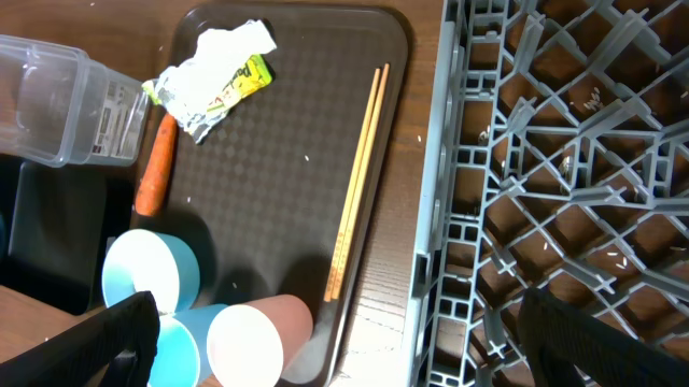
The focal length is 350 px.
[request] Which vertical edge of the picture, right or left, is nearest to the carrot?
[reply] left
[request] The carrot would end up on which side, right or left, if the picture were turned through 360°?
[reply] left
